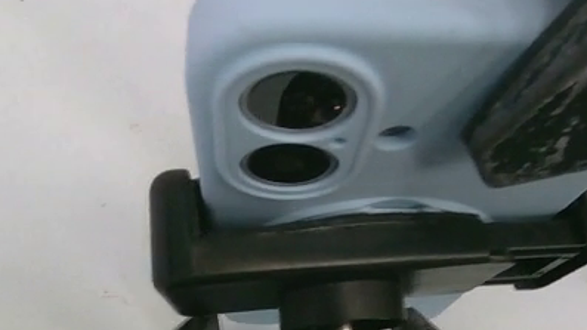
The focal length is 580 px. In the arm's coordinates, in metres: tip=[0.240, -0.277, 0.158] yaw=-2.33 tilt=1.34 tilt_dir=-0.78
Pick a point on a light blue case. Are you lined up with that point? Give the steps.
Light blue case: pixel (382, 70)
Going straight down, the gripper lands at: (305, 305)
Error right in the picture ≈ 0.005 m
Error up in the picture ≈ 0.005 m
Picture right, in the arm's axes = (cos(yaw), sin(yaw)) = (cos(-2.33), sin(-2.33)) = (-0.688, -0.725)
Picture up, in the arm's axes = (-sin(yaw), cos(yaw)) = (0.725, -0.688)
Move = error right × picture right + error up × picture up = 0.005 × (-0.688, -0.725) + 0.005 × (0.725, -0.688) = (0.000, -0.007) m
Goal = tip + move = (0.240, -0.277) + (0.000, -0.007) = (0.240, -0.284) m
Length of the move = √(0.000² + (-0.007)²) = 0.007 m
Lined up (within 0.02 m)? 0.007 < 0.02, so yes
